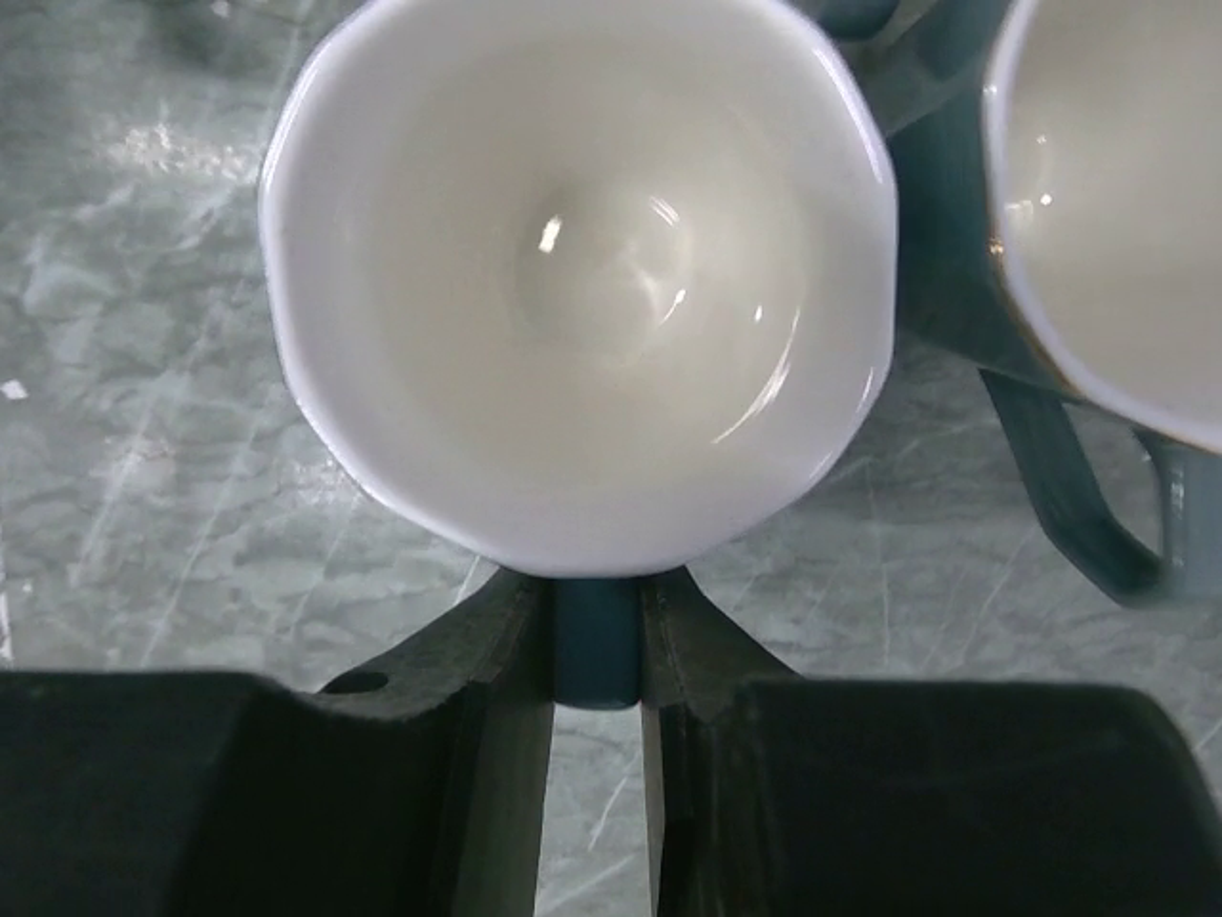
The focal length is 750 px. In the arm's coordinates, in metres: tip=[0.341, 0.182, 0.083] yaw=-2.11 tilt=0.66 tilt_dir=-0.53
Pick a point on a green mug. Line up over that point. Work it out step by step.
Green mug: pixel (1051, 125)
Going straight down, the gripper lands at: (598, 547)
Error right in the image ≈ 0.110 m
Error up in the image ≈ 0.090 m
Image right, in the arm's axes = (cos(yaw), sin(yaw)) = (cos(-2.11), sin(-2.11)) = (-0.513, -0.858)
Image up, in the arm's axes = (-sin(yaw), cos(yaw)) = (0.858, -0.513)
Move = error right × image right + error up × image up = 0.110 × (-0.513, -0.858) + 0.090 × (0.858, -0.513) = (0.021, -0.141) m
New position = tip + move = (0.341, 0.182) + (0.021, -0.141) = (0.362, 0.041) m
Distance to move = √(0.021² + (-0.141)²) = 0.143 m
Already lined up (within 0.02 m)? 0.143 ≥ 0.02, so no
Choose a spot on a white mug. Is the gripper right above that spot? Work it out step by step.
White mug: pixel (579, 237)
Going straight down, the gripper lands at: (598, 547)
Error right in the image ≈ -0.001 m
Error up in the image ≈ 0.059 m
Image right, in the arm's axes = (cos(yaw), sin(yaw)) = (cos(-2.11), sin(-2.11)) = (-0.513, -0.858)
Image up, in the arm's axes = (-sin(yaw), cos(yaw)) = (0.858, -0.513)
Move = error right × image right + error up × image up = -0.001 × (-0.513, -0.858) + 0.059 × (0.858, -0.513) = (0.051, -0.029) m
New position = tip + move = (0.341, 0.182) + (0.051, -0.029) = (0.392, 0.153) m
Distance to move = √(0.051² + (-0.029)²) = 0.059 m
Lined up (within 0.02 m)? 0.059 ≥ 0.02, so no
